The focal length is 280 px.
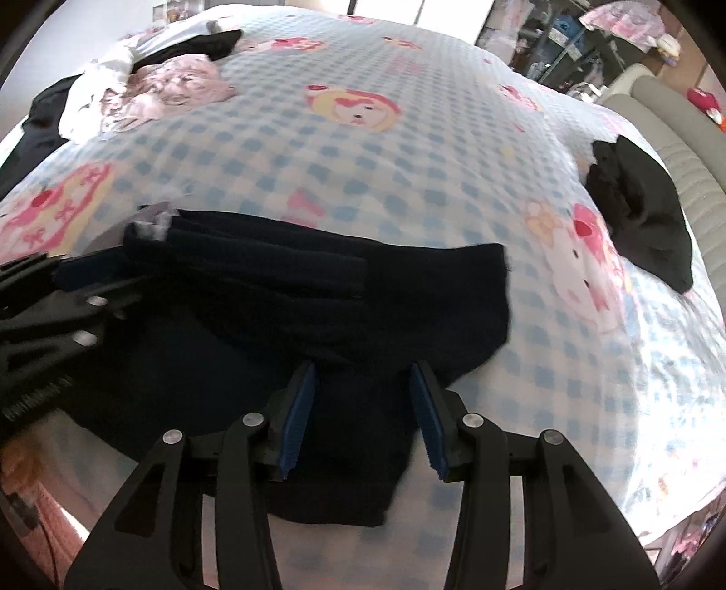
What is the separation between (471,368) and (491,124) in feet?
1.261

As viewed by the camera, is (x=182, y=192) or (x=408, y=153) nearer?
(x=182, y=192)

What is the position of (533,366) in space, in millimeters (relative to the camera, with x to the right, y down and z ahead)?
(106, 44, 144)

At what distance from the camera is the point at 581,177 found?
359mm

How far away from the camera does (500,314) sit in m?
0.135

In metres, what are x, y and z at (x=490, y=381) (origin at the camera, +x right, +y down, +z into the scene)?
(0.071, 0.048, 0.136)

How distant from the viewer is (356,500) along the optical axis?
0.095m

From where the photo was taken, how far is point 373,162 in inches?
8.02

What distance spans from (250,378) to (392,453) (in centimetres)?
7.1

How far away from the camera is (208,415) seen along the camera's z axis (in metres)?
0.098

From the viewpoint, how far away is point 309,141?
0.668 ft

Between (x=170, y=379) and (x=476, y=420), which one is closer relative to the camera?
(x=476, y=420)

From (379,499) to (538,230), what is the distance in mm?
253

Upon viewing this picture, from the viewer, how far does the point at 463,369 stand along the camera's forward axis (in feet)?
0.415

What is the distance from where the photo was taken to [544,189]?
0.880ft

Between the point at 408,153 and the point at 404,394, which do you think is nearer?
the point at 404,394

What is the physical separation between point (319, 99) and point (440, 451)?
331mm

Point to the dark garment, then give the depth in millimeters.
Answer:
[318,291], 125 millimeters
